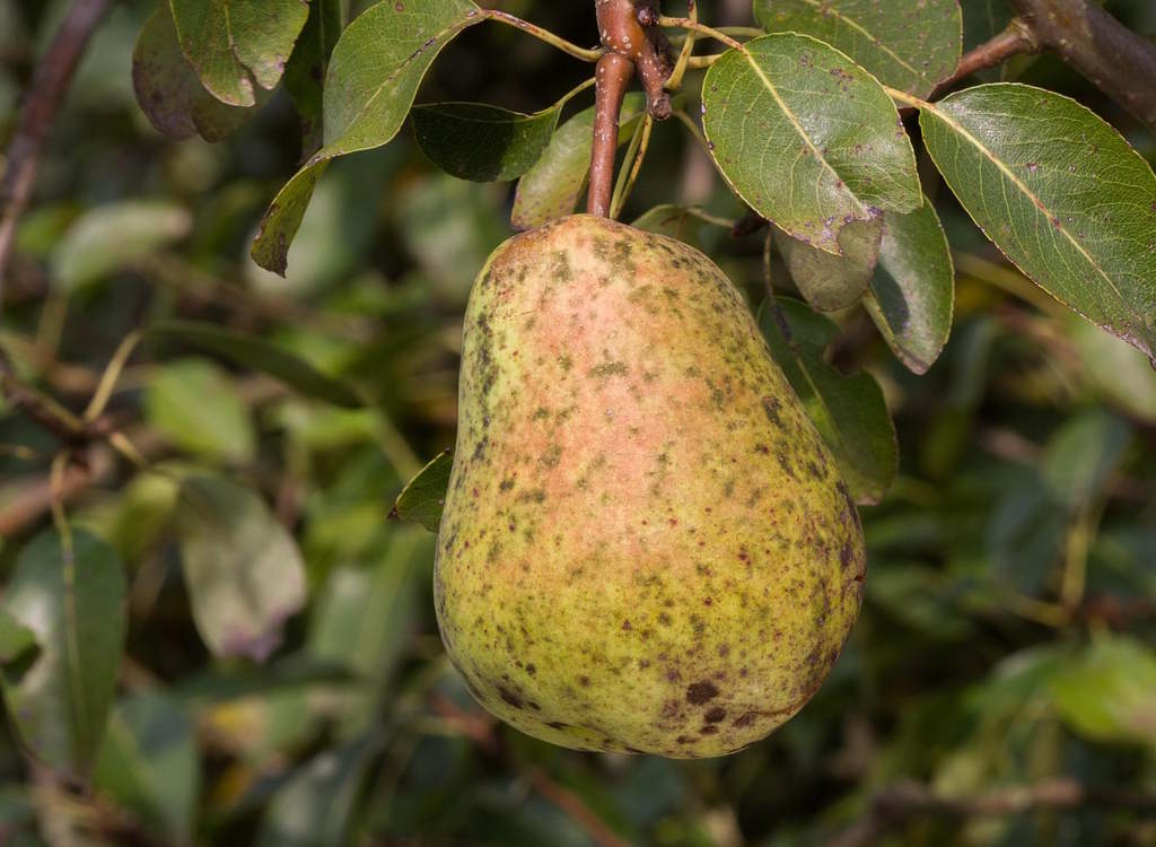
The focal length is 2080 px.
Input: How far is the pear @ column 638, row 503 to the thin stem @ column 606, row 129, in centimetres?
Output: 6.7 centimetres
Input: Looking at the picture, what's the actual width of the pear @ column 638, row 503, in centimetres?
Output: 6.7 centimetres
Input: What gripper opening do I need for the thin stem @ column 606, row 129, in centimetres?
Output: 0.4 centimetres
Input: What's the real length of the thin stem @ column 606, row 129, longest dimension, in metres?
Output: 0.028 metres
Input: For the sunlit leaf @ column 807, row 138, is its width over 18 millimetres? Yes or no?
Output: Yes
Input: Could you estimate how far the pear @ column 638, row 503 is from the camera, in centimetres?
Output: 33.7 centimetres
